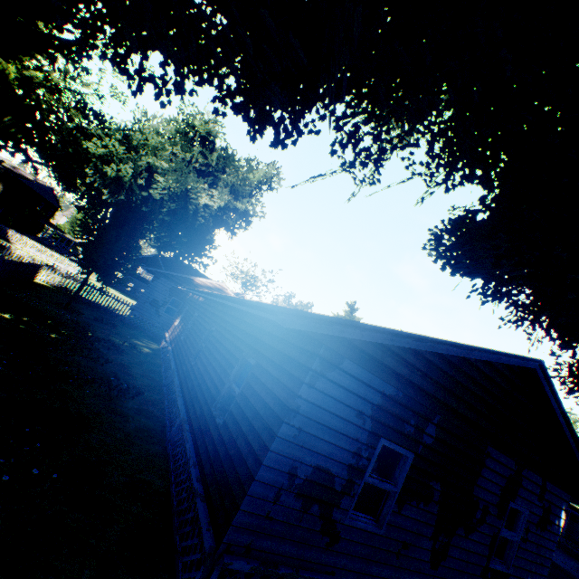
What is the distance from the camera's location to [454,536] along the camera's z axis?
21.3 ft

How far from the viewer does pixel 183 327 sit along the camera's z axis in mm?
17328

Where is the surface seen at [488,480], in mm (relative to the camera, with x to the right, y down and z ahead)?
(4799, 4603, 6965)

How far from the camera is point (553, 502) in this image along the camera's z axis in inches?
326

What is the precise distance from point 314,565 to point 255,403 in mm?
2812

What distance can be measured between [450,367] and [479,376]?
1057mm

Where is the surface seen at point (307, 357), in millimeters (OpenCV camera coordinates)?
(309, 1198, 5078)

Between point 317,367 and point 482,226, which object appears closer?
point 317,367

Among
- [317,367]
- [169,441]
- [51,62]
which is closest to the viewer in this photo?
[317,367]

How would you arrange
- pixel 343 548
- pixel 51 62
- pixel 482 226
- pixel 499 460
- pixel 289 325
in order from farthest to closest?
pixel 51 62
pixel 482 226
pixel 499 460
pixel 343 548
pixel 289 325

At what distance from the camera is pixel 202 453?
6.35m

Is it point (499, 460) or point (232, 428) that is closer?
point (232, 428)

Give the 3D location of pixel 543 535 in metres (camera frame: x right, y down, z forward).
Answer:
(7.10, 6.87, 8.10)

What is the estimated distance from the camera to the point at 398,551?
19.0 ft

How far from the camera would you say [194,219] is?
1491 inches

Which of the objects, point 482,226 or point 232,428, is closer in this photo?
point 232,428

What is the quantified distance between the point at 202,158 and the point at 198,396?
37.8 metres

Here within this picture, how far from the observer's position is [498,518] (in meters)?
7.17

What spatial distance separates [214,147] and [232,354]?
1531 inches

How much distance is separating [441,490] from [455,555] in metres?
1.72

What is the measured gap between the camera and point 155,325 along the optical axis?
78.4ft

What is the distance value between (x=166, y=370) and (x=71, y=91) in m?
37.0

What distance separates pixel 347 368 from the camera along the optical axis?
16.8 ft
